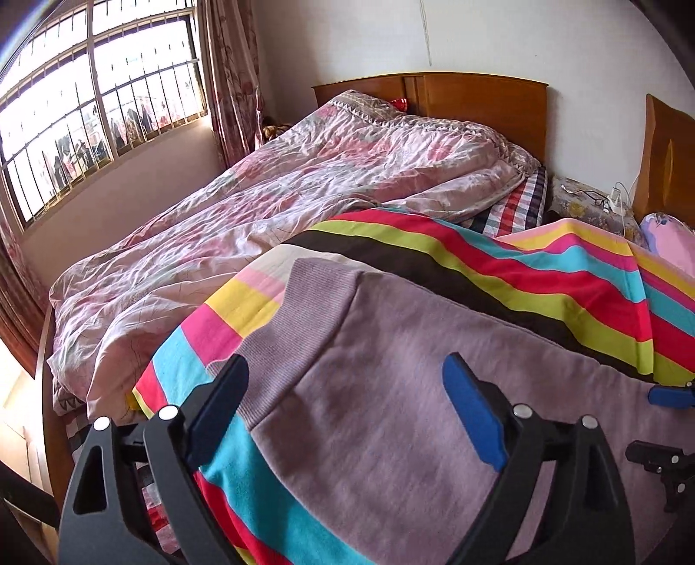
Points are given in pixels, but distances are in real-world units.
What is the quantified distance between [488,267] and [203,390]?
12.18 inches

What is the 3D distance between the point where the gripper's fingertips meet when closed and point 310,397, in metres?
0.05

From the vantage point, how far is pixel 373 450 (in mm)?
138

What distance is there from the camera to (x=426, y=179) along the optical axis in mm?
767

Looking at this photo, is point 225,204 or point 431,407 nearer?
point 431,407

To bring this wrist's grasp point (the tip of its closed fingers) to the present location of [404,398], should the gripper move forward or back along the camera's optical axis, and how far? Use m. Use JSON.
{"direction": "forward", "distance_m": 0.025}

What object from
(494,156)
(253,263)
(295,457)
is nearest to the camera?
(295,457)

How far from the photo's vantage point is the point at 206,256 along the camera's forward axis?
55.1 cm

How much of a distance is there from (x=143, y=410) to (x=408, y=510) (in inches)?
15.28

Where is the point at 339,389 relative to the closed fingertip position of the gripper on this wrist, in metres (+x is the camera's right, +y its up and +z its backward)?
(-0.004, -0.032, -0.034)

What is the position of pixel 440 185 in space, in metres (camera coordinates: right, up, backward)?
(0.292, 0.312, -0.760)

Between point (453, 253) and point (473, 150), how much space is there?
88.5 cm

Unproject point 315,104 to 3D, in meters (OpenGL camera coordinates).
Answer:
(-0.233, 1.356, -1.678)

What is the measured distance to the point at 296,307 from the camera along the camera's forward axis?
0.697ft

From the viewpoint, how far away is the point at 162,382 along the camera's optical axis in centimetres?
23.0

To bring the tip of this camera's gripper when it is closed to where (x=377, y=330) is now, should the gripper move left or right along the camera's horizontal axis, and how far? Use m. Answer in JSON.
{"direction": "right", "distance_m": 0.022}

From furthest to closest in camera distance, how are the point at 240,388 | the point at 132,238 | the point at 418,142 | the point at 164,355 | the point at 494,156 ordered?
the point at 418,142 > the point at 494,156 > the point at 132,238 > the point at 164,355 > the point at 240,388

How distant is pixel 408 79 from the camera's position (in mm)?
1187

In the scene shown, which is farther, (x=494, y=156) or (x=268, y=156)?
(x=268, y=156)

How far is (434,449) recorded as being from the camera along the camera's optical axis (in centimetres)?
13.0

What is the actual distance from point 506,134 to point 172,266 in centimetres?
154.7

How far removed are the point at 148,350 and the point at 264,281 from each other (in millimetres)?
310

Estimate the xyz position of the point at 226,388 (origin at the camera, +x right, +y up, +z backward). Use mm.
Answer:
(-46, -39, -89)

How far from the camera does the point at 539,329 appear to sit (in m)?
0.19

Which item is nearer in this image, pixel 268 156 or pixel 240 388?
pixel 240 388

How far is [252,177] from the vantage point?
110.0 cm

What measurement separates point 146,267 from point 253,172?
0.67 meters
